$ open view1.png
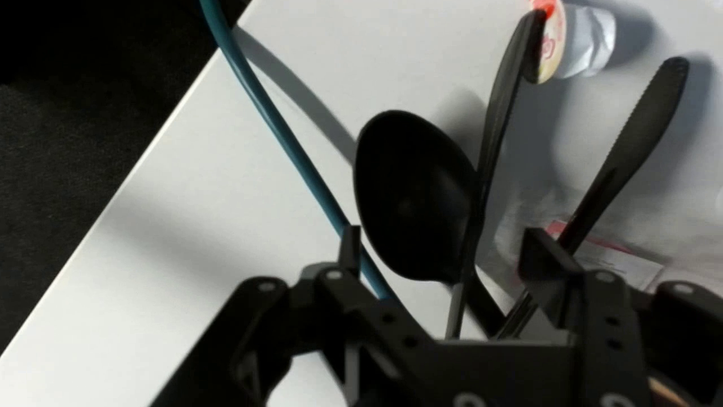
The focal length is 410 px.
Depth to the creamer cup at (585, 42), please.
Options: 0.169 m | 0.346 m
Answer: 0.169 m
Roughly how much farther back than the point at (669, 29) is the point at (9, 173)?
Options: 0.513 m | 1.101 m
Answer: 1.101 m
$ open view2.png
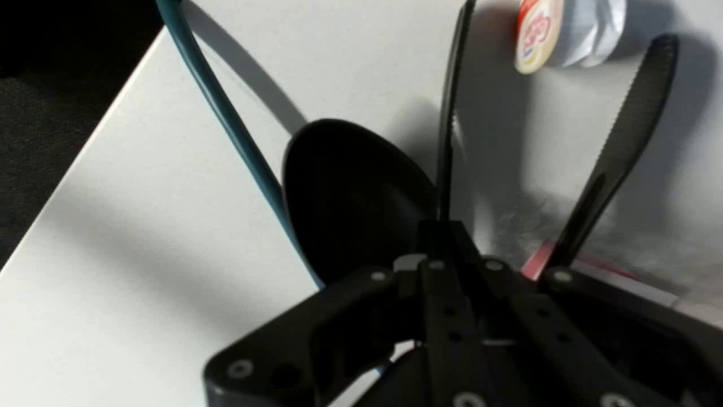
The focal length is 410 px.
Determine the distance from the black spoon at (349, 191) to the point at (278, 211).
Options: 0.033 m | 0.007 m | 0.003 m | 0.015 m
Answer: 0.033 m
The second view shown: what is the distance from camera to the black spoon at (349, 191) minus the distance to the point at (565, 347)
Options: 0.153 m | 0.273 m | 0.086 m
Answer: 0.086 m
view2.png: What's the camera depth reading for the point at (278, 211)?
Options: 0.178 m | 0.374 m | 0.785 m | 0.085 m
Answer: 0.178 m
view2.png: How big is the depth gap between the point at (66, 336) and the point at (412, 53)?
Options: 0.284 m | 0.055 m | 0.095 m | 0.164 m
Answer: 0.095 m
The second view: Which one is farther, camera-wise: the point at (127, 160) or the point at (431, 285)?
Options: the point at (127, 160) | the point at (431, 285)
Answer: the point at (127, 160)
